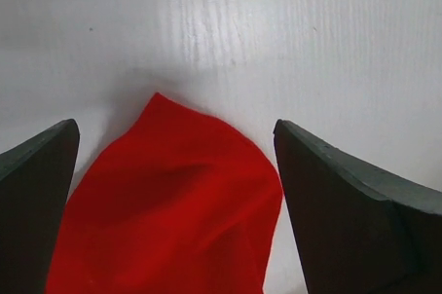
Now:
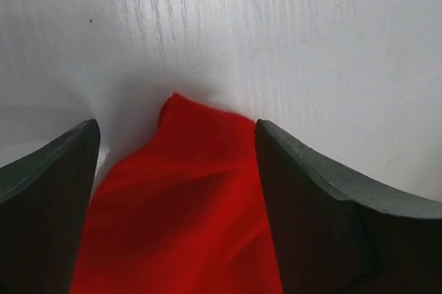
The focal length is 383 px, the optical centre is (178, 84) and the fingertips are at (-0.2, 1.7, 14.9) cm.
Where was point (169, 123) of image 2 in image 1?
[150, 118]
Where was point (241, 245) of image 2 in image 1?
[214, 235]
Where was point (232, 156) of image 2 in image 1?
[208, 151]
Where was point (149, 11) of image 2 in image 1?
[139, 24]
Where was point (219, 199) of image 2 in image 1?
[193, 188]
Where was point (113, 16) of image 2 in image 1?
[109, 27]
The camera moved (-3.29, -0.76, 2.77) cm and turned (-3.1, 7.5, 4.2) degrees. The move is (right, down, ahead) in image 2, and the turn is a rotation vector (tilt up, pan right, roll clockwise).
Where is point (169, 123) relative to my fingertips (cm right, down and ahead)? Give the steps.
Same point in image 1: (150, 118)
Lens distortion: small
With the camera's turn undone = (150, 118) rotated by (3.1, -7.5, -4.2) degrees = (101, 101)
Parallax in x = 101 - 169 = -68 px
Pixels from centre = 101 - 178 = -77 px
Depth = (focal length * move right - pixels from centre * move ahead) / parallax = (383 * (-3.29) - (-77) * 2.77) / (-68) = (-1260.07 - (-213.29)) / (-68) = -1046.78 / (-68) = 15.4 cm
Right of the camera = (x - centre x) * depth / focal length = (169 - 178) * 15.4 / 383 = -0.4 cm
Down from the camera = (y - centre y) * depth / focal length = (123 - 84) * 15.4 / 383 = 1.6 cm
Offset = (right, down, depth) - fingertips = (-0.4, 1.6, 15.4) - (-0.2, 1.7, 14.9) = (-0.2, -0.1, 0.5) cm
Between the fingers? yes
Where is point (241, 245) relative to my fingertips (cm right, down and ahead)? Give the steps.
Same point in image 1: (214, 235)
Lens distortion: small
With the camera's turn undone = (214, 235) rotated by (3.1, -7.5, -4.2) degrees = (174, 210)
Parallax in x = 174 - 241 = -67 px
Pixels from centre = 174 - 178 = -4 px
Depth = (focal length * move right - pixels from centre * move ahead) / parallax = (383 * (-3.29) - (-4) * 2.77) / (-67) = (-1260.07 - (-11.08)) / (-67) = -1248.99 / (-67) = 18.6 cm
Right of the camera = (x - centre x) * depth / focal length = (241 - 178) * 18.6 / 383 = 3.1 cm
Down from the camera = (y - centre y) * depth / focal length = (245 - 84) * 18.6 / 383 = 7.8 cm
Offset = (right, down, depth) - fingertips = (3.1, 7.8, 18.6) - (-0.2, 1.7, 14.9) = (3.3, 6.1, 3.7) cm
Between the fingers? no
